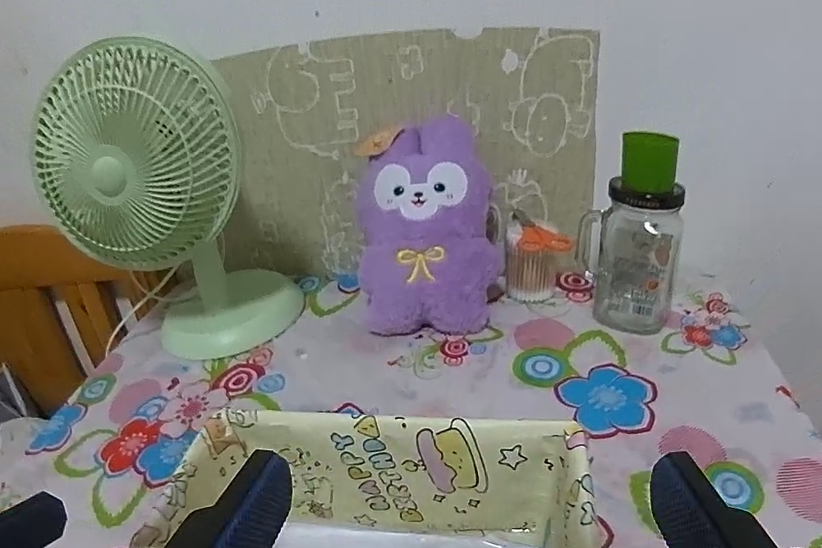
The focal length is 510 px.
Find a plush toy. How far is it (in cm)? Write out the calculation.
Location: (430, 260)
Endpoints: (360, 227), (486, 223)
Size in the image = √((486 − 360)² + (227 − 223)²) = 126 px
Physical size ≈ 12.5 cm
Distance = focal length × physical size ÷ size in the image = 510 × 12.5 ÷ 126 = 50.6 cm
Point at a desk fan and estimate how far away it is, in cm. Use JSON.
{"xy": [134, 134], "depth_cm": 31.2}
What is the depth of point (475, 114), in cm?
51.7
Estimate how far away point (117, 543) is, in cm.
26.8
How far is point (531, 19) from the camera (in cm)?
46.0
